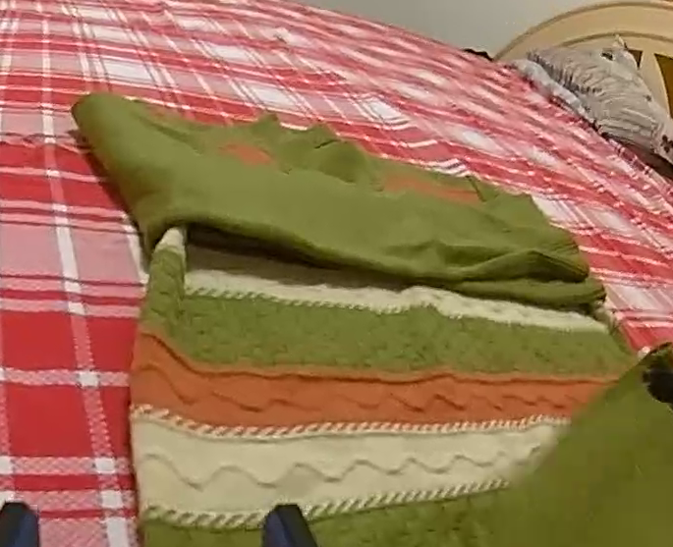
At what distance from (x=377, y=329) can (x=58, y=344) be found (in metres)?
0.170

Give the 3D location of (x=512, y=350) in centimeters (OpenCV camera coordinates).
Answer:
(11.5, 4.5, 37.6)

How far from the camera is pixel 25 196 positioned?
30.2 centimetres

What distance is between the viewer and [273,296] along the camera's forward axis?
1.036ft

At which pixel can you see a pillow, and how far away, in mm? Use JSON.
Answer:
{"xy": [606, 89], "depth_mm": 1593}

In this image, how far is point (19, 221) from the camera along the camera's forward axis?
0.927 ft

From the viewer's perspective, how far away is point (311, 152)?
507 millimetres

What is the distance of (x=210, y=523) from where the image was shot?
7.66 inches

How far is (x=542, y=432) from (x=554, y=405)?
33mm

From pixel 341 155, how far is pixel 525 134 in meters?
0.629

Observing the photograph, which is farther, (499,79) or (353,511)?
(499,79)

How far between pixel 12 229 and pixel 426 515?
245 mm

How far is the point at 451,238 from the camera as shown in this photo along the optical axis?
43.5cm

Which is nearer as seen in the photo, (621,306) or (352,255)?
(352,255)

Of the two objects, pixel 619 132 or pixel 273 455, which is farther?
pixel 619 132

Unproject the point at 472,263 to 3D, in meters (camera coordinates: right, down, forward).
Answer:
(0.099, -0.009, 0.429)

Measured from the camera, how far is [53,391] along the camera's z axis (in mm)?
210

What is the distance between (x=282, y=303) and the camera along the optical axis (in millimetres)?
313
